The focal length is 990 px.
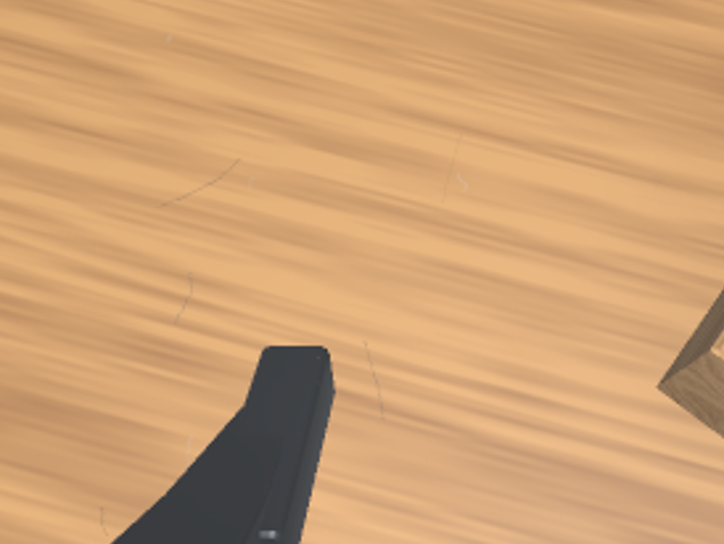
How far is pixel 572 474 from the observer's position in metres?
0.190

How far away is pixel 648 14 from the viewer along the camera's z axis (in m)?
0.209

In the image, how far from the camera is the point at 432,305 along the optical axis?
0.200m

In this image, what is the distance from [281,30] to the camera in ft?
0.712

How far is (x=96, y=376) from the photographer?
0.671 feet

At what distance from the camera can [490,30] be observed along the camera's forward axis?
21.2 cm

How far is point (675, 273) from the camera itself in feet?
0.641
